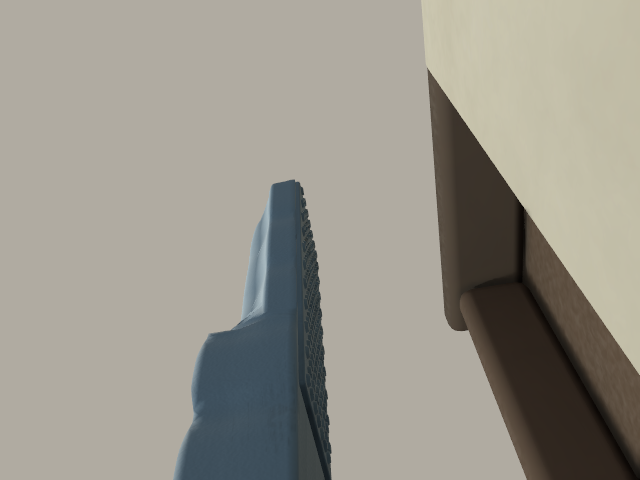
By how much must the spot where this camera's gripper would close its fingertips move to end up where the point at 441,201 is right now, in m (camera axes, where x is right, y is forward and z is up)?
(0.640, 2.916, 0.196)

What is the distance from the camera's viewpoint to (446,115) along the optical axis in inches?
111.17

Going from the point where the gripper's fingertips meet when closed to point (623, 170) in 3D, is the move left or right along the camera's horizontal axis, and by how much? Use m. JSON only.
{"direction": "right", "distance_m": 0.167}

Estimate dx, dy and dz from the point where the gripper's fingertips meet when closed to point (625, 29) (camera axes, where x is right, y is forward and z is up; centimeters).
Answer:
(15.4, 9.1, 9.9)

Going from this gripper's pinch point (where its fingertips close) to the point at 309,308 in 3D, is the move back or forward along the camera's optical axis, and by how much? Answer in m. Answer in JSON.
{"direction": "back", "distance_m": 0.053}

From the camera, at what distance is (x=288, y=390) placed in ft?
0.376

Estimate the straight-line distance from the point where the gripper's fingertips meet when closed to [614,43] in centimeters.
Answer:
21.0

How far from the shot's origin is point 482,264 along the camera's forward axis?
10.801ft

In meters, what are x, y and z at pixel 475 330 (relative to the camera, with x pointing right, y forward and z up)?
(0.809, 3.096, -0.471)

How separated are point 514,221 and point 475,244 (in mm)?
235

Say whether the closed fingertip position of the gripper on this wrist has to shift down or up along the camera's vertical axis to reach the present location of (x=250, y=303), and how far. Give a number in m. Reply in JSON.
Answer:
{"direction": "down", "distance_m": 0.022}

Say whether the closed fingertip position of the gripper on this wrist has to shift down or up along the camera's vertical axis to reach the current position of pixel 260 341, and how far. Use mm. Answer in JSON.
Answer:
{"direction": "down", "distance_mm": 27}

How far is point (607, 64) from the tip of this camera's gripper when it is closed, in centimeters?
21.4

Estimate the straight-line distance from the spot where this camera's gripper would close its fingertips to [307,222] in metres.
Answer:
0.013

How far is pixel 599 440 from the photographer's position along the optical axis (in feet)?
7.902

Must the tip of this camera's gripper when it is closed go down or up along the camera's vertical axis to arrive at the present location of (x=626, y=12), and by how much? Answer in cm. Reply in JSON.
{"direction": "up", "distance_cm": 10.6}

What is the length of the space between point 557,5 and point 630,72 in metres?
0.097

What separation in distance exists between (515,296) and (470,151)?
856mm

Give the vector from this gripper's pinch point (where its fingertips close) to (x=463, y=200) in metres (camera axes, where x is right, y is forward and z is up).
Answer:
(0.742, 2.864, 0.198)

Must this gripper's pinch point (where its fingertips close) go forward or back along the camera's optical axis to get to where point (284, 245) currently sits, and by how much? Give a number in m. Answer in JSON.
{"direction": "back", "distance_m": 0.043}
